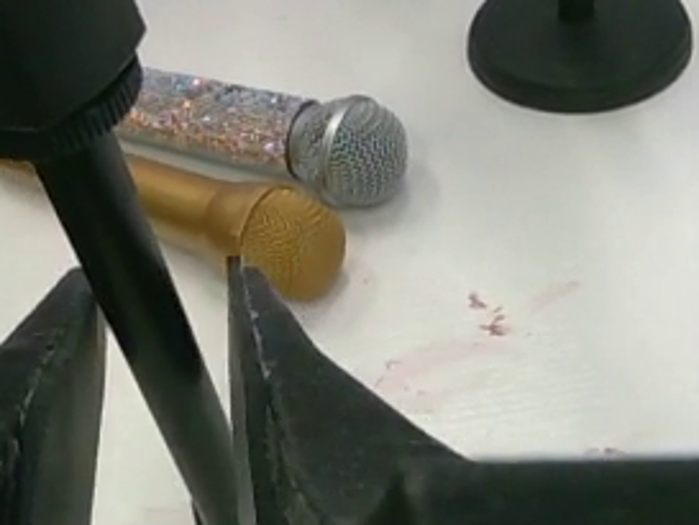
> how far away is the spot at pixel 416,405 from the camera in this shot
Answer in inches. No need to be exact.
Maybe 16 inches.
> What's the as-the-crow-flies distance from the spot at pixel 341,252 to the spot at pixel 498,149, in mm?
Straight line: 107 millimeters.
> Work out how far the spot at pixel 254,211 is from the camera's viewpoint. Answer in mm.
Maybe 424 millimeters.
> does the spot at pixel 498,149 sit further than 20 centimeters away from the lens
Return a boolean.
true
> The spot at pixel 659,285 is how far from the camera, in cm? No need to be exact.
About 43 centimeters from the camera.
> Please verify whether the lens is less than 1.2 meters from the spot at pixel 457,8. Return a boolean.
true
